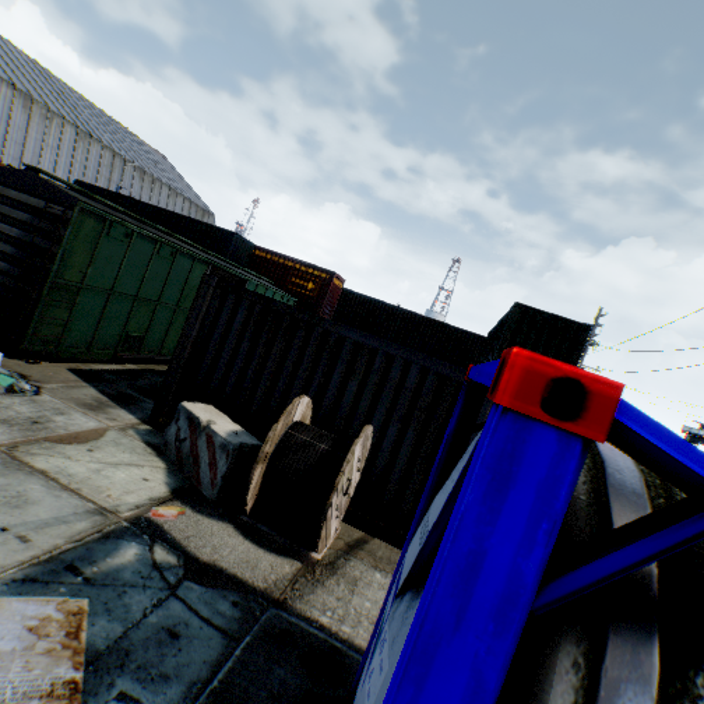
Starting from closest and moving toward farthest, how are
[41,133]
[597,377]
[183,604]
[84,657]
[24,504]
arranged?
1. [597,377]
2. [84,657]
3. [183,604]
4. [24,504]
5. [41,133]

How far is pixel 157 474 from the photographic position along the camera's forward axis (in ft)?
21.7

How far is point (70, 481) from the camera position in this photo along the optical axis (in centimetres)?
557

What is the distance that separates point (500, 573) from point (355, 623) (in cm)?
473

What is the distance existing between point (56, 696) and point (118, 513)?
2401 millimetres

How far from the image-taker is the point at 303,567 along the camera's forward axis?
5690 mm

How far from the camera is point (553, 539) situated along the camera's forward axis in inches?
37.6

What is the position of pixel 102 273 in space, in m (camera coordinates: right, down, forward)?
(-5.69, -1.82, 10.02)

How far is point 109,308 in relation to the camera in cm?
1061

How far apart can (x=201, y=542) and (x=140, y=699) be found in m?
2.13

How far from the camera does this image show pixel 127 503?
18.3 ft

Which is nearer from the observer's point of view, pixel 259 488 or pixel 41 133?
pixel 259 488

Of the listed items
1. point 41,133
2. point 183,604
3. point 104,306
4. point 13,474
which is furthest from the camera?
point 41,133

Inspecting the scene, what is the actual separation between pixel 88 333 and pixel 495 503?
11369 mm

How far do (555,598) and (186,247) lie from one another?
42.9 ft

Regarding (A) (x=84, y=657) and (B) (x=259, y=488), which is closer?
(A) (x=84, y=657)

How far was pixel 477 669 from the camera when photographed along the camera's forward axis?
979 millimetres

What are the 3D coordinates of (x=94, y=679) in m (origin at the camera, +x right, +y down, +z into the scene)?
(-1.82, 2.30, 3.28)

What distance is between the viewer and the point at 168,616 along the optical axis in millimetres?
4095

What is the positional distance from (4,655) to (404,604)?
121 inches

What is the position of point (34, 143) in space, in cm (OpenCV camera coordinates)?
(-2516, -1657, 3409)

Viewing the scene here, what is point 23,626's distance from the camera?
3.45m

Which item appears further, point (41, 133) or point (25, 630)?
point (41, 133)
